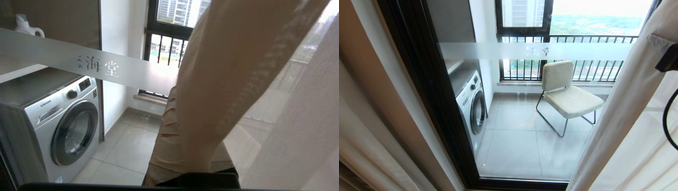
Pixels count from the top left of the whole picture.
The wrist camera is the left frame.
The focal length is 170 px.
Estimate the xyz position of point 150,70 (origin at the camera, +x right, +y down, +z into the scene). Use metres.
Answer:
(-0.046, -0.064, 0.401)

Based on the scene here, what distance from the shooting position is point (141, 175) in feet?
5.094

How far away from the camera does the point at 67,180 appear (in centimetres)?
128.4

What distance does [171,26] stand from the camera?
1882 mm

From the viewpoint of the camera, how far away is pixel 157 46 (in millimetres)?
1977

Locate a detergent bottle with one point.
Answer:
[25,25]

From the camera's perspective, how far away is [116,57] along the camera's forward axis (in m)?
0.410

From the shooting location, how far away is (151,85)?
0.411 m

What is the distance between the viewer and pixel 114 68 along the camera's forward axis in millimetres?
418

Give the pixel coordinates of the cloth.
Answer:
[225, 66]

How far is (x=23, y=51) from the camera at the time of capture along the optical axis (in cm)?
46.1
